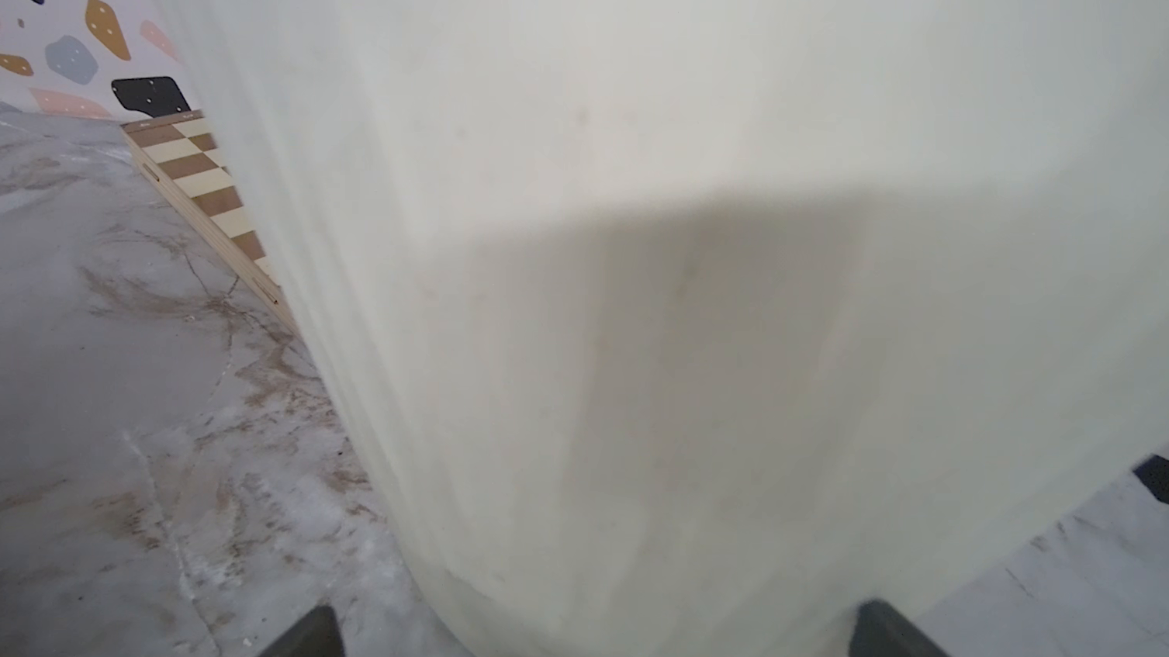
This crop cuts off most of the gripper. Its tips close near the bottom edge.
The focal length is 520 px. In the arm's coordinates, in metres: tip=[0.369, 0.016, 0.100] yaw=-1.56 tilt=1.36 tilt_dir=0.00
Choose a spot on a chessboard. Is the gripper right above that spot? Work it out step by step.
Chessboard: pixel (171, 142)
Where the gripper would land: (605, 632)
Offset right in the image ≈ -0.272 m
Offset up in the image ≈ 0.280 m
Image right, in the arm's axes = (cos(yaw), sin(yaw)) = (cos(-1.56), sin(-1.56)) = (0.011, -1.000)
Image up, in the arm's axes = (-sin(yaw), cos(yaw)) = (1.000, 0.011)
Move = offset right × image right + offset up × image up = -0.272 × (0.011, -1.000) + 0.280 × (1.000, 0.011) = (0.277, 0.275) m
Goal = tip + move = (0.369, 0.016) + (0.277, 0.275) = (0.646, 0.291) m
Length of the move = √(0.277² + 0.275²) = 0.390 m
Lined up (within 0.02 m)? 0.390 ≥ 0.02, so no
